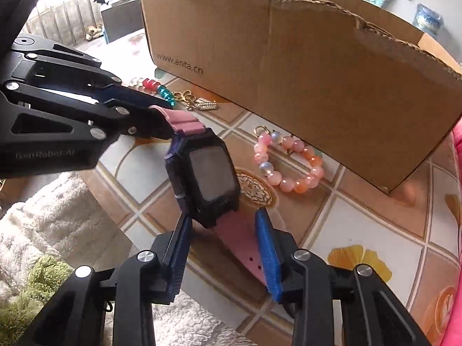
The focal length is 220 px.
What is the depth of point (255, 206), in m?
0.157
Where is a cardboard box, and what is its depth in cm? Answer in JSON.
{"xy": [322, 63], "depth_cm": 13.2}
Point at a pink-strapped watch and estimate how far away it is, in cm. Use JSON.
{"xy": [200, 167], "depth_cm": 12.9}
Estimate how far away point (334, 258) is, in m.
0.130
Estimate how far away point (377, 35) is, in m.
0.089
